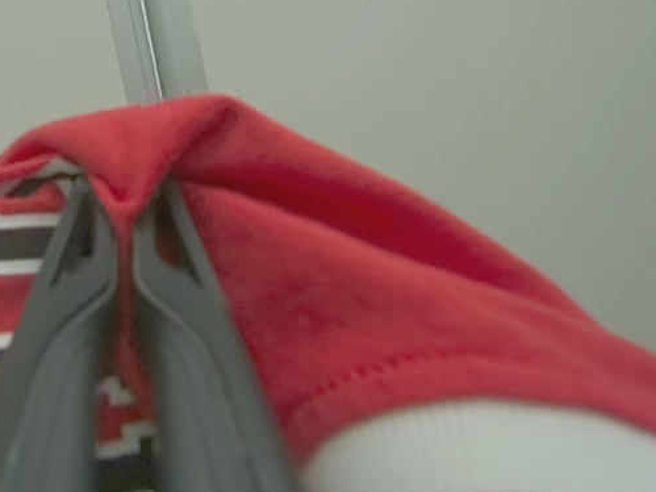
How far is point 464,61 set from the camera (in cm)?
59.0

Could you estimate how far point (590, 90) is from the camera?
650 millimetres

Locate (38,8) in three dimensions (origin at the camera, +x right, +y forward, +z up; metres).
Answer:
(-0.206, 0.425, 0.173)

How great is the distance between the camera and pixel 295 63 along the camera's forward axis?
525mm

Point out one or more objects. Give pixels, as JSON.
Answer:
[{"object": "red garment", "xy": [430, 321]}]

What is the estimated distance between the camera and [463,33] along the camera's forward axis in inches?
23.05

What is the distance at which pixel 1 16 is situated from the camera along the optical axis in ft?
1.355

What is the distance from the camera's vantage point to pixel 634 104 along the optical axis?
2.204 ft

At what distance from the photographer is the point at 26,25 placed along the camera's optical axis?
423mm

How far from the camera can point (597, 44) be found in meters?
0.646
